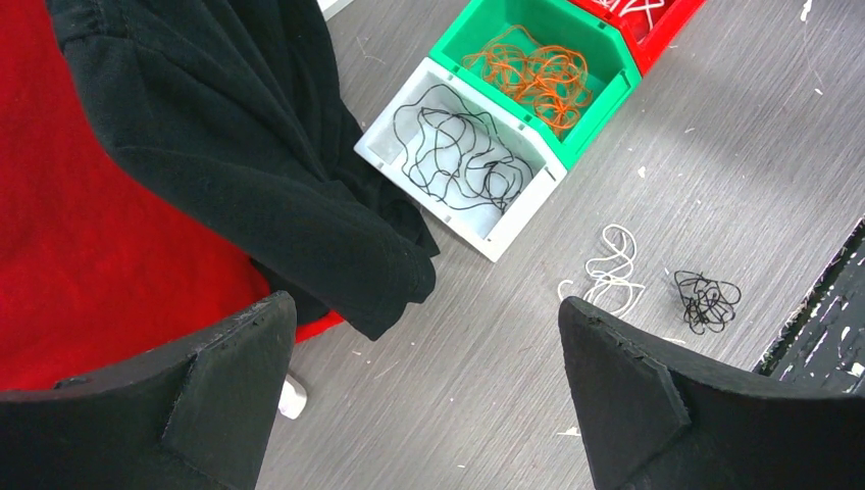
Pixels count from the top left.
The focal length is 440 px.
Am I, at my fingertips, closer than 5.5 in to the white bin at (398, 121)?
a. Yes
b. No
b. No
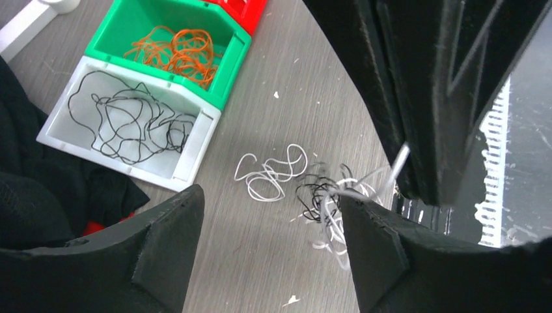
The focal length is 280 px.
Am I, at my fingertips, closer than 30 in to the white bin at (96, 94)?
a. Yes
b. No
a. Yes
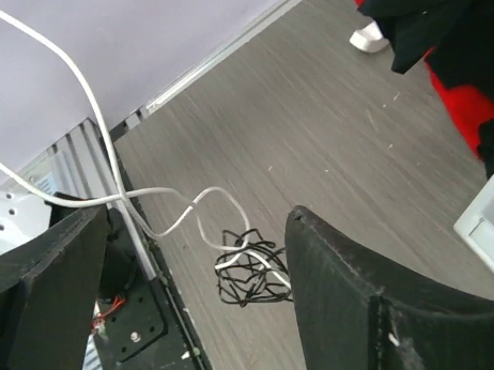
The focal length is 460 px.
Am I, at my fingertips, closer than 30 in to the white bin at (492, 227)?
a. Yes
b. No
a. Yes
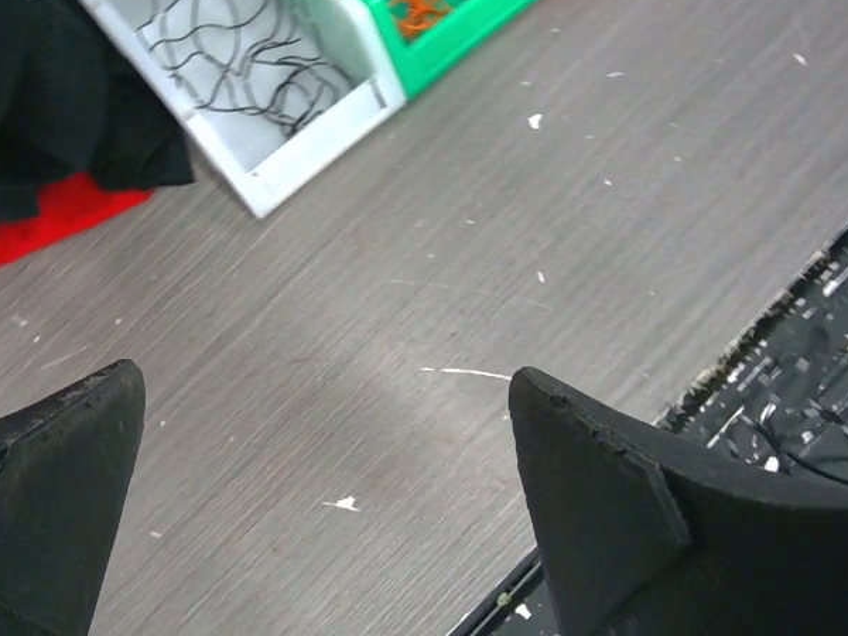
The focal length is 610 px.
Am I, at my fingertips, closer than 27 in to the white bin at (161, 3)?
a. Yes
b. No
a. Yes
